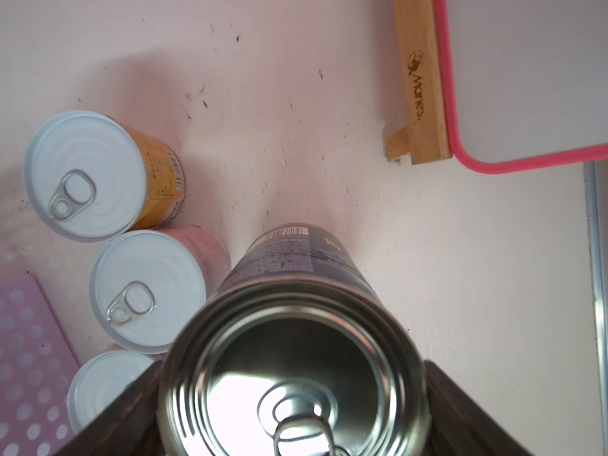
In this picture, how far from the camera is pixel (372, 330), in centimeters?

8 centimeters

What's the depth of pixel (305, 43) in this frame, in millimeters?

209 millimeters

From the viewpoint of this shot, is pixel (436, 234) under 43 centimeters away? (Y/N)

Y

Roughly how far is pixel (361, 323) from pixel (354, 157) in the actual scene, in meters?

0.16 meters

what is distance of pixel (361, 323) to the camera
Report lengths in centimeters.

8 centimeters

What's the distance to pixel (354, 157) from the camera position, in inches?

9 inches

